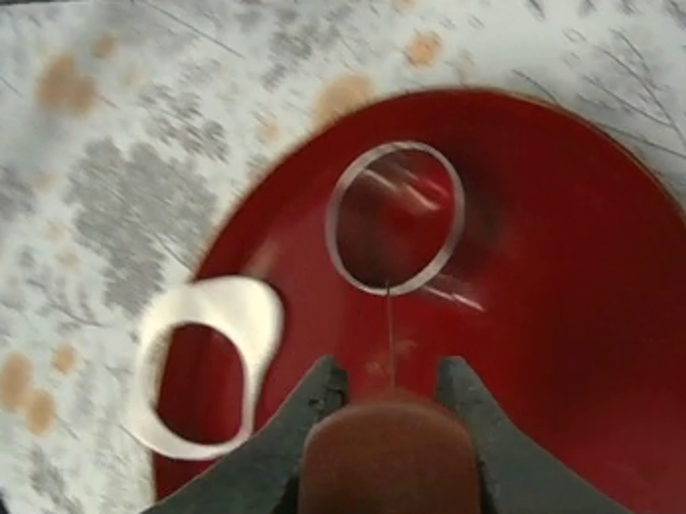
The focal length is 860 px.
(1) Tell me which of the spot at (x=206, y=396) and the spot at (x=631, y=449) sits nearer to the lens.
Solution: the spot at (x=631, y=449)
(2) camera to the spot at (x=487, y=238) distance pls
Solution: ~38.9 cm
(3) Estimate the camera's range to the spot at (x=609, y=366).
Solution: ~34.2 cm
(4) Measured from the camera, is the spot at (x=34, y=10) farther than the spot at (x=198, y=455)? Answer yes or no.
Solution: yes
